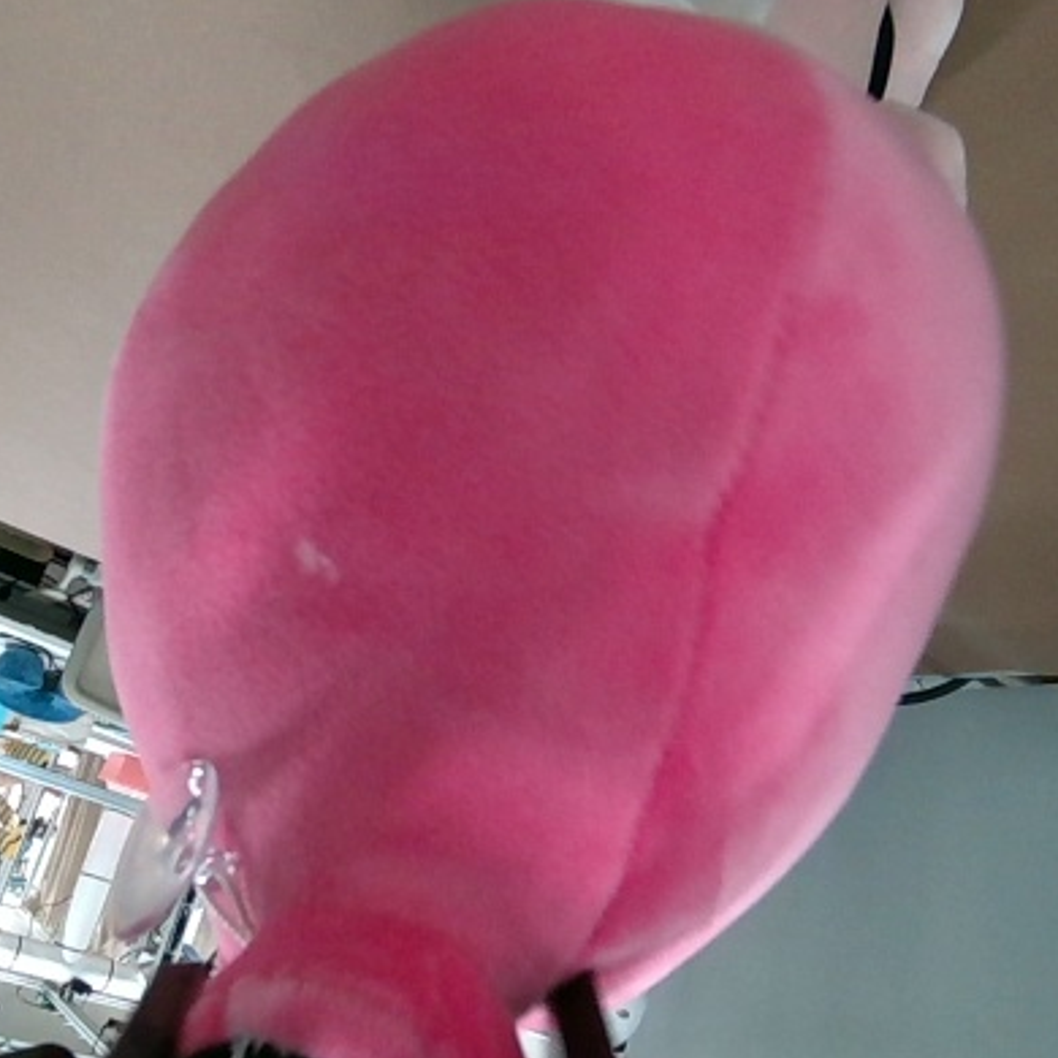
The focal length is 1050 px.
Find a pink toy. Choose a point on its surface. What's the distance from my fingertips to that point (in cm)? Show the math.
Where the fingertips would meet: pixel (371, 1010), depth ≈ 16.4 cm
Pink toy: pixel (552, 421), depth ≈ 13.1 cm
Forward = object depth - fingertip depth = 13.1 - 16.4 = -3.3 cm
Right of the fingertips ≈ 2.5 cm
Down from the fingertips ≈ -8.6 cm
Total distance = sqrt(forward^2 + right^2 + down^2) = sqrt((-3.3)^2 + 2.5^2 + (-8.6)^2) = 9.5 cm
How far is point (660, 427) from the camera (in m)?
0.130
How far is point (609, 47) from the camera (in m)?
0.134
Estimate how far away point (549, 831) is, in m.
0.134
